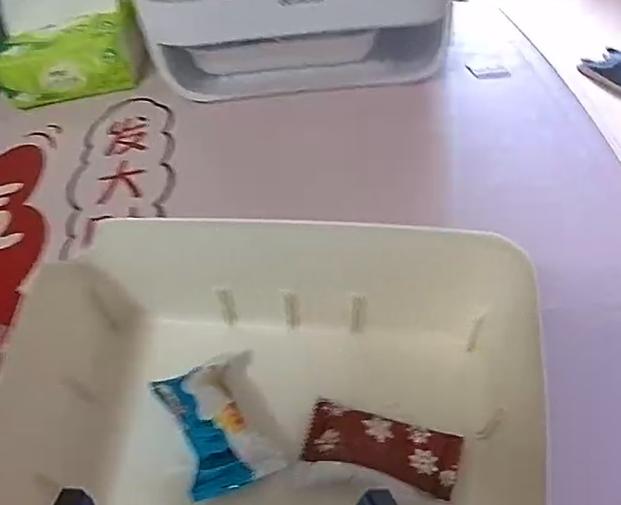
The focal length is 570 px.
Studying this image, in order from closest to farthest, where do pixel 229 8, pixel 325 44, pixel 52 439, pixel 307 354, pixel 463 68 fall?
pixel 52 439 → pixel 307 354 → pixel 229 8 → pixel 325 44 → pixel 463 68

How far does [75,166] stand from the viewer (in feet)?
1.454

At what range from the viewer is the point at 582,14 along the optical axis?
6.736 feet

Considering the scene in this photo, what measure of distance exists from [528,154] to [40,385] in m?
0.382

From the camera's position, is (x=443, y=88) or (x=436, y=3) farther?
(x=443, y=88)

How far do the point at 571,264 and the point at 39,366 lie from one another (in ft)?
1.095

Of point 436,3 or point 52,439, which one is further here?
point 436,3

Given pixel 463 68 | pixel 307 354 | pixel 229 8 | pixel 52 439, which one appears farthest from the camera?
pixel 463 68

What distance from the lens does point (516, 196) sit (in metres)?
0.396

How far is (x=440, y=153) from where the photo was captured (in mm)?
426

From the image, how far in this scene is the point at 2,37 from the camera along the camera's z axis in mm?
534

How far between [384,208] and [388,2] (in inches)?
6.31

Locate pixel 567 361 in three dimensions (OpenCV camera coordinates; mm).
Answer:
(158, 59, 314)

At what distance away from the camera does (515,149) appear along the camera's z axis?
1.406 feet

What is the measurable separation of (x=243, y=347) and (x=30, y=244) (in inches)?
7.74

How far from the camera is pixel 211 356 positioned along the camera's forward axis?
0.320 meters

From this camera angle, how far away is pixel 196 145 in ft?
1.462

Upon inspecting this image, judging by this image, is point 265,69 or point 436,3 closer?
point 436,3

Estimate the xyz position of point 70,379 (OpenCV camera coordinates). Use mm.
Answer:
(-129, 66, 279)

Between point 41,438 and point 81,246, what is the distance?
0.171m

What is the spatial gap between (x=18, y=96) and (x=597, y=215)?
0.518 meters

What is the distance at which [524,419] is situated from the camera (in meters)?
0.227

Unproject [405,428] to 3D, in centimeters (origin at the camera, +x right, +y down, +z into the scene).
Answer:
(5.1, 8.9, 28.2)
